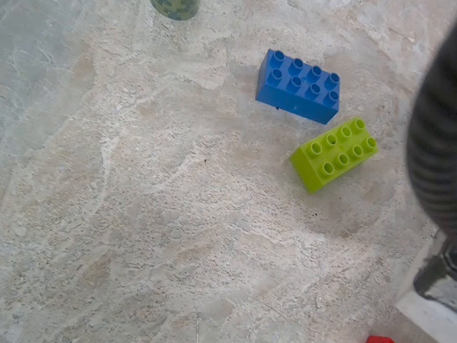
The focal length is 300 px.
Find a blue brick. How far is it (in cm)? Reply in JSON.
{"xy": [298, 88], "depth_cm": 21.7}
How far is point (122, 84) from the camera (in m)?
0.20
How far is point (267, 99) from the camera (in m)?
0.23
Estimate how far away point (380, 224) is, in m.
0.23
